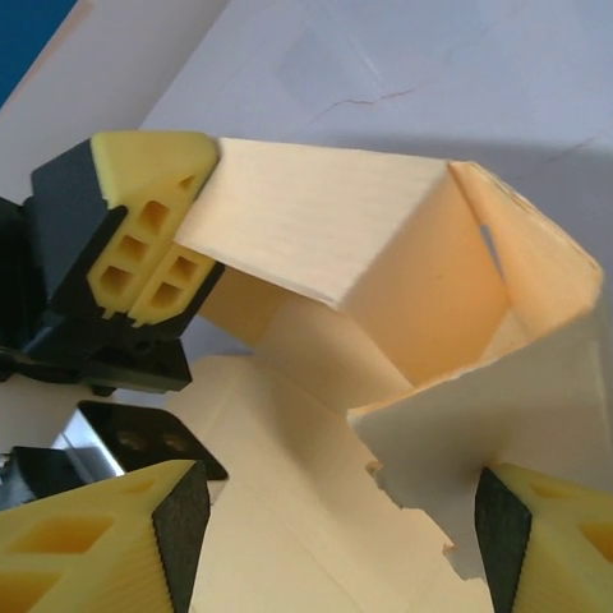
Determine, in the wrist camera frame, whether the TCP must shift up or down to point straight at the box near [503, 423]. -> Up.
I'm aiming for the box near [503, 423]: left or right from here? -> Right.
